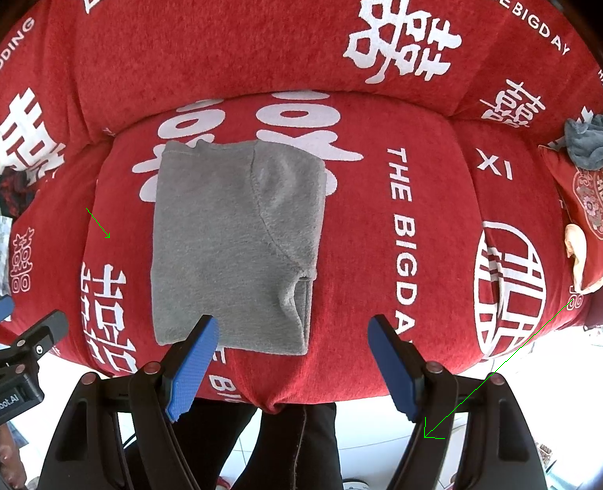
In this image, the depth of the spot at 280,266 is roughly 10.3 in.
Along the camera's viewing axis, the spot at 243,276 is 10.3 in out.
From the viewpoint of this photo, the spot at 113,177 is 13.7 in away.
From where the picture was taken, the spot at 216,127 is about 14.0 in away.
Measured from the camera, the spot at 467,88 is 11.9 in away.
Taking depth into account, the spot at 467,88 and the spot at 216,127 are 18.6 in apart.
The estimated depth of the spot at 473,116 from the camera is 14.4 in.
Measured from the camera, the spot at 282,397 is 11.7 in away.
